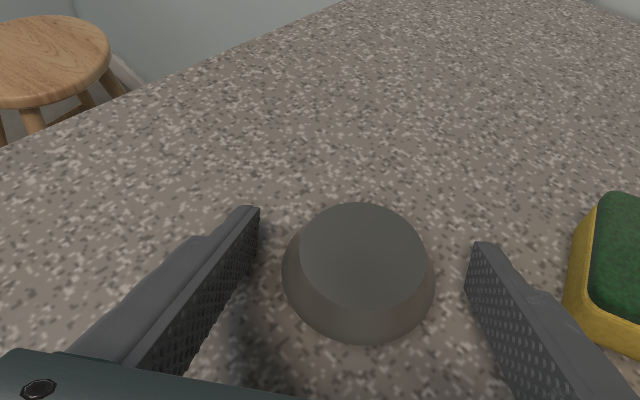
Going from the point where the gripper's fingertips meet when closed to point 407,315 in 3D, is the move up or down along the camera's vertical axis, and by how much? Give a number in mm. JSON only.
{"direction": "down", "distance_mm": 26}

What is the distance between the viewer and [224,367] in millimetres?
180

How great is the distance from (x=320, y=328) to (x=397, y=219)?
0.061m

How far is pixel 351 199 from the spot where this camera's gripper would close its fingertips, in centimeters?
3.9

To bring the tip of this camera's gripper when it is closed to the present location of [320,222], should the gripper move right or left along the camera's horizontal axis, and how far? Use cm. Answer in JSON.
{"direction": "left", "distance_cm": 1.9}

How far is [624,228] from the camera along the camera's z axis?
19.4 cm

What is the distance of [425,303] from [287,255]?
0.213 ft

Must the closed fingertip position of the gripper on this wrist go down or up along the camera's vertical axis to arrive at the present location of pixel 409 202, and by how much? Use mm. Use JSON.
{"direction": "up", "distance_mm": 21}

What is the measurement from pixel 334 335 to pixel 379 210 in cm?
6.2

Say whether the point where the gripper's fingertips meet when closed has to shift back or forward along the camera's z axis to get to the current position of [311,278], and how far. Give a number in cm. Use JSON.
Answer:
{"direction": "back", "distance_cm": 1.9}

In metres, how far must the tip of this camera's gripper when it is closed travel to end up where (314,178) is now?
0.057

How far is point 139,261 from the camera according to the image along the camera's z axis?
0.208 meters

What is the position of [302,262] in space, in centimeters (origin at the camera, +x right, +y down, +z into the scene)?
(-0.7, 2.7, 19.2)

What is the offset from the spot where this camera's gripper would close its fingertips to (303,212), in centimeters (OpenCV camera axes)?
(-2.8, -1.5, 2.5)

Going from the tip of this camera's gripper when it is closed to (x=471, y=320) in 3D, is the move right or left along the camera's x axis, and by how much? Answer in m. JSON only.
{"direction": "right", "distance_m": 0.048}

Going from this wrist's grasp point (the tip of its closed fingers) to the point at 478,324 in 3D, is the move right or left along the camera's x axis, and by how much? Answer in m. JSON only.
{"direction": "right", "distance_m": 0.050}

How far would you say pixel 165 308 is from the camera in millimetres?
114

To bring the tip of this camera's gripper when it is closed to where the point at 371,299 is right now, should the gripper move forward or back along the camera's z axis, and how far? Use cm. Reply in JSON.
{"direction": "back", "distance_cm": 2.4}

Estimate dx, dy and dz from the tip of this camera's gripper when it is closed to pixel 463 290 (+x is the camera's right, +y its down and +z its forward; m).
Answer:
(0.047, 0.020, 0.001)

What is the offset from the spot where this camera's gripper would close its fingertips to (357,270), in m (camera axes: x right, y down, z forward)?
(-0.003, 0.008, -0.015)
